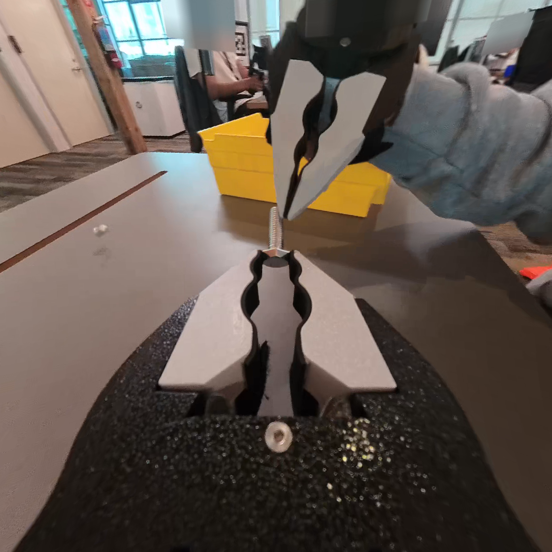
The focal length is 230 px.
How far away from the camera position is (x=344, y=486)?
0.141 ft

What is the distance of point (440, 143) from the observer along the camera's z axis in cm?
21.5

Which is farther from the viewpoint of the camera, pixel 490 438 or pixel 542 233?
pixel 542 233

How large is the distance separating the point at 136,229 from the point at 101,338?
19.8 centimetres

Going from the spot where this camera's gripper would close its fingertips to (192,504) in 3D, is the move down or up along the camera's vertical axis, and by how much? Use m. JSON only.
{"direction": "down", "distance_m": 0.056}

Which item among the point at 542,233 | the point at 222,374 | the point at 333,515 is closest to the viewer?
the point at 333,515

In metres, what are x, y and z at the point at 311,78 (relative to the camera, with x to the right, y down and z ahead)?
(0.022, -0.124, 0.145)

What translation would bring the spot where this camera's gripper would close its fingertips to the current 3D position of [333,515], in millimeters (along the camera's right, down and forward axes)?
(10, 56, -112)

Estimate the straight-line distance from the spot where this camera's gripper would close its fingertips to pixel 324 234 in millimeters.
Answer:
190

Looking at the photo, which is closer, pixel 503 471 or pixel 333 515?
pixel 333 515

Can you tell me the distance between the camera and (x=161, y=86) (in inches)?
138.23

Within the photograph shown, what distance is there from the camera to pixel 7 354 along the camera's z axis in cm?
19.6

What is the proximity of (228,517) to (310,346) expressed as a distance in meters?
0.04

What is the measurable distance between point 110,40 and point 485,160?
3.86 m

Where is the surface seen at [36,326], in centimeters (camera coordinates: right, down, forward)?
(-22.5, 4.7, 21.8)

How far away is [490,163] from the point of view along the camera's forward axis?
0.22m

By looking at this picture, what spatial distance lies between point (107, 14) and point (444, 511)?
265.62 inches

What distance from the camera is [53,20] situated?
10.417 ft

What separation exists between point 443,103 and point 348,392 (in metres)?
0.26

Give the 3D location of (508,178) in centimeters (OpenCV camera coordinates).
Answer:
(22.3, -9.3, 22.2)

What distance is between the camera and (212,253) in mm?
298

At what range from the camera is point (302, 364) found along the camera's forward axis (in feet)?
0.23

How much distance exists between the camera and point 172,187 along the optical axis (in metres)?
0.47

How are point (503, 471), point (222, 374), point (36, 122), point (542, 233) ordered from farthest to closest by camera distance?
1. point (36, 122)
2. point (542, 233)
3. point (503, 471)
4. point (222, 374)

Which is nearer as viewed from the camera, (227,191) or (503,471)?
(503,471)

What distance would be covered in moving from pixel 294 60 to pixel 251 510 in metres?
0.21

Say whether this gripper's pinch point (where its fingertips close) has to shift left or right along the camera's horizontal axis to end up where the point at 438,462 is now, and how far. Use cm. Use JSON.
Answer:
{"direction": "right", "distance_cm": 3.4}
